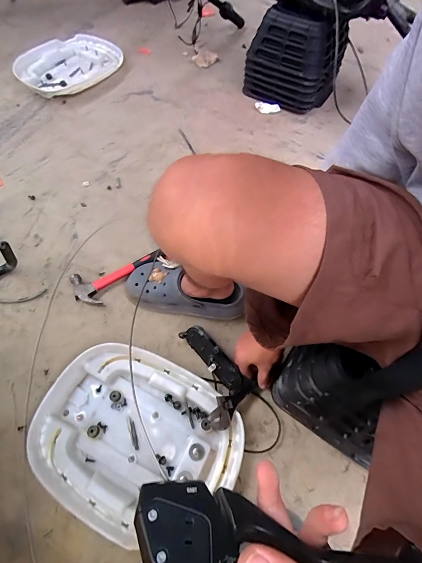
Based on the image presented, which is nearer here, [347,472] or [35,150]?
[347,472]

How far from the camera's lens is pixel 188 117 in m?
0.991

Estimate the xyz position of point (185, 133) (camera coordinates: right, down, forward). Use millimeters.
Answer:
(-82, -481, 960)

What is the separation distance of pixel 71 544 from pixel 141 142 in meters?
0.960

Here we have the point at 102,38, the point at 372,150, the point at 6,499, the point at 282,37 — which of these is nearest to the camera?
the point at 372,150

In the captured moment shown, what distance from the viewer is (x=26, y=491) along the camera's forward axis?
0.513 meters

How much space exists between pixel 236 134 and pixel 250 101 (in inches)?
5.95

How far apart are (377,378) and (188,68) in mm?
1217

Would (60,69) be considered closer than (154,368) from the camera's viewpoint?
No

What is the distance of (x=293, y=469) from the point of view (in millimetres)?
538

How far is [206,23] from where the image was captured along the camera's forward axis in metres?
1.252

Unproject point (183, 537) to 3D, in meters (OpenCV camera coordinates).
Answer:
(-0.013, 0.120, 0.137)

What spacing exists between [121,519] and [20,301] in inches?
18.94

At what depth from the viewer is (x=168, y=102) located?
1.016 m

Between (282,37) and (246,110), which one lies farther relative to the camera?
(246,110)

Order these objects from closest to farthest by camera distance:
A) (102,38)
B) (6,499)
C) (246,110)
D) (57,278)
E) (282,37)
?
(6,499), (57,278), (282,37), (246,110), (102,38)

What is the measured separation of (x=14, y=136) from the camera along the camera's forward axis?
0.917 meters

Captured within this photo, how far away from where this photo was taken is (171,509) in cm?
14.7

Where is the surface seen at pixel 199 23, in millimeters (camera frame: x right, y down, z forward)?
(-45, -1045, 1193)

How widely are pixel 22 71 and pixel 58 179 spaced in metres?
0.505

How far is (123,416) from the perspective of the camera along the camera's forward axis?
55.8cm

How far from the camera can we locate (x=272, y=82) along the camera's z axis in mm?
985

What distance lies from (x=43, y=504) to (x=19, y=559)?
2.74 inches
